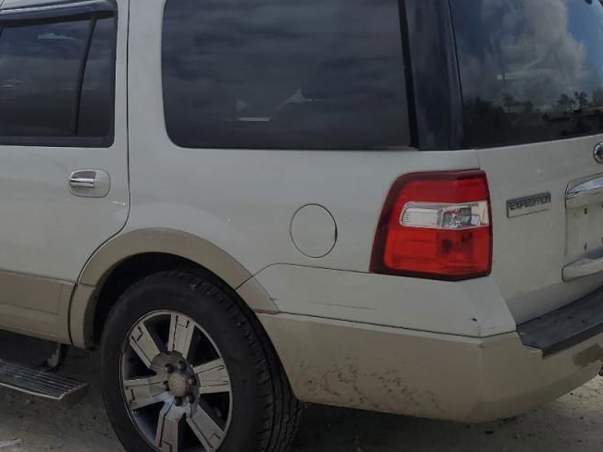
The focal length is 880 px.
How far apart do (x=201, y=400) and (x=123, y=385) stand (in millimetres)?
370

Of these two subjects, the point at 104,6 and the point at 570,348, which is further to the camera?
the point at 104,6

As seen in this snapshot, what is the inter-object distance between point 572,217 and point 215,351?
1396 mm

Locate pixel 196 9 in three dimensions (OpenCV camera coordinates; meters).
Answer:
(-0.40, -0.83, 3.38)

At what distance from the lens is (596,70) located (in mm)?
3606

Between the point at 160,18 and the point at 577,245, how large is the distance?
181 cm

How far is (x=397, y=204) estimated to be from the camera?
2.84m

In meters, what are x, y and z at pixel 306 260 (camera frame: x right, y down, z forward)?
(0.02, 0.12, 3.02)

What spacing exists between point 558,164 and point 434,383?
0.90m

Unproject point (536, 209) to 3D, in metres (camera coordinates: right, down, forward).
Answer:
(0.79, -0.06, 3.07)

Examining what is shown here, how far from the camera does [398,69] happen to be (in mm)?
2891

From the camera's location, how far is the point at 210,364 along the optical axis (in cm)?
330

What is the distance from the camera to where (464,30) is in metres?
2.94

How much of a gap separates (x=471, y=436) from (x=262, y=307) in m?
1.40

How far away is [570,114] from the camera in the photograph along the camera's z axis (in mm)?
3339

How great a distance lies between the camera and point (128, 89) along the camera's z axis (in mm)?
3502

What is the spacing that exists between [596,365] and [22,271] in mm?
2386

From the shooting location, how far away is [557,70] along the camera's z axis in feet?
10.9

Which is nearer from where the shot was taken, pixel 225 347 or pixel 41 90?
pixel 225 347

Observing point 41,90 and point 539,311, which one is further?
point 41,90

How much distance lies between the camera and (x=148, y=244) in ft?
11.0
